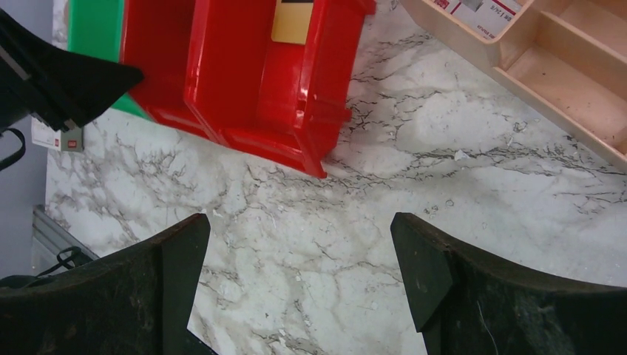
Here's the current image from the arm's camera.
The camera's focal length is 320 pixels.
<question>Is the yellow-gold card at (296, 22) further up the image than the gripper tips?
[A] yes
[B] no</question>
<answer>[A]</answer>
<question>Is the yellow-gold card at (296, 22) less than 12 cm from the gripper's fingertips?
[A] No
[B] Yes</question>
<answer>[A]</answer>
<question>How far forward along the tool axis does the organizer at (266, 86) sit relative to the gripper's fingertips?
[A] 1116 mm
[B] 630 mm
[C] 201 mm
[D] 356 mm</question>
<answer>[C]</answer>
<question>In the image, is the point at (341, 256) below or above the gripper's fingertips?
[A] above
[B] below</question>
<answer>[B]</answer>
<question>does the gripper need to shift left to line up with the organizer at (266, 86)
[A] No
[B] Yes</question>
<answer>[B]</answer>
